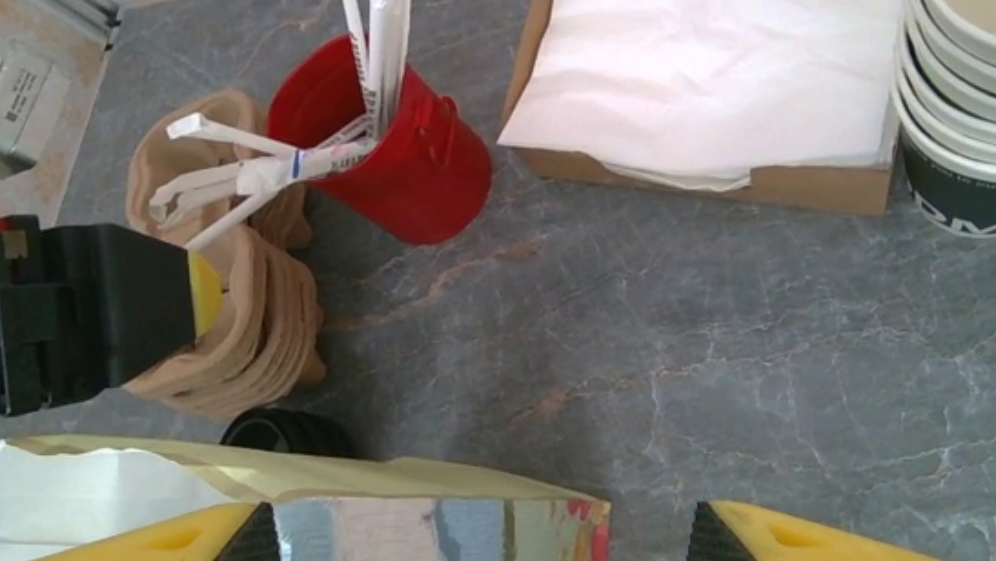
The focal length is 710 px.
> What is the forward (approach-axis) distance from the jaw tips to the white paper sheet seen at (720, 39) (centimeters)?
34.0 cm
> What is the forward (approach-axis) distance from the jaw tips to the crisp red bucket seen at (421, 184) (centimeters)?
33.3 cm
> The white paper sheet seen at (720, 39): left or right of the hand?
Right
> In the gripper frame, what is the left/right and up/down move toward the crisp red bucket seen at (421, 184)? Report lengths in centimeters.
Left: 3.5 cm, then down: 7.0 cm
